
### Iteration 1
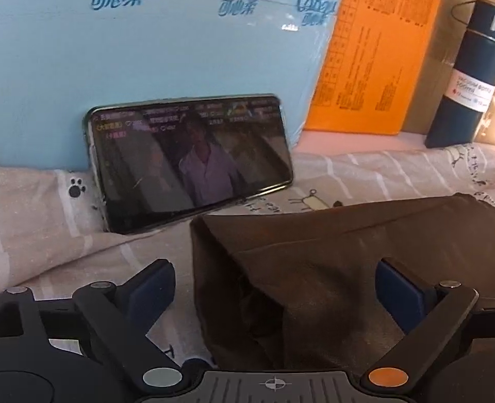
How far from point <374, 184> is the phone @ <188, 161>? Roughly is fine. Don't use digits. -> Eighteen centimetres
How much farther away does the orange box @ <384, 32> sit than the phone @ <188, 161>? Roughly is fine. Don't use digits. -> Sixteen centimetres

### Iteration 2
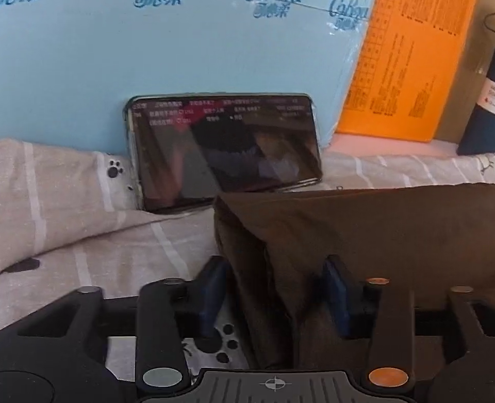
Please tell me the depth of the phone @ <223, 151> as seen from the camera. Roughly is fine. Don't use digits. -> Twenty-seven centimetres
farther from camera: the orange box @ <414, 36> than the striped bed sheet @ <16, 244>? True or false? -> True
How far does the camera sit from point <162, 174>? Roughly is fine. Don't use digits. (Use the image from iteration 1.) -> Twenty-three centimetres
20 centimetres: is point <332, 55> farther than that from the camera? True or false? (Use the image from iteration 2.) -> True
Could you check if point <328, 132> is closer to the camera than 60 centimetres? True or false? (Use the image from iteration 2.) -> True
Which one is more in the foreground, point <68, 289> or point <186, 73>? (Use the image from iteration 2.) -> Point <68, 289>
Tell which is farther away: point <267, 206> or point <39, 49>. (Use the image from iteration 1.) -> Point <267, 206>
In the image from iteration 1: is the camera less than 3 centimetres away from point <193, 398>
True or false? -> False
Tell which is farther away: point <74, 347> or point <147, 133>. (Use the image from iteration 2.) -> Point <147, 133>
